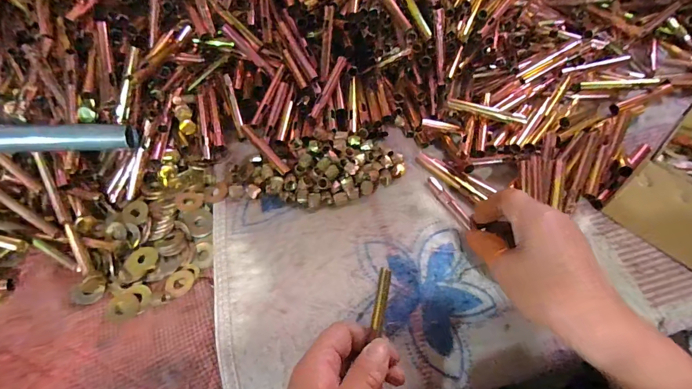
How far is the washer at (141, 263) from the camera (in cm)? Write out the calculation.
Edge pixels: (127, 271), (157, 250)
Actual span ~ 3.3 cm
Span in the image = sqrt((157 - 127)**2 + (271 - 250)**2) = 37 px
Focal length ~ 360 px
Distance from the camera = focal length * actual span / span in the image = 360 * 3.3 / 37 = 32.1 cm
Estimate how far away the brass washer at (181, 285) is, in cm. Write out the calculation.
Edge pixels: (166, 293), (192, 272)
Actual span ~ 2.9 cm
Span in the image = sqrt((192 - 166)**2 + (293 - 272)**2) = 33 px
Distance from the camera = focal length * actual span / span in the image = 360 * 2.9 / 33 = 31.6 cm
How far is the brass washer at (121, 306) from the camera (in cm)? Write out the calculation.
Edge pixels: (108, 306), (140, 306)
Actual span ~ 2.6 cm
Span in the image = 140 - 108 = 32 px
Distance from the camera = focal length * actual span / span in the image = 360 * 2.6 / 32 = 29.2 cm
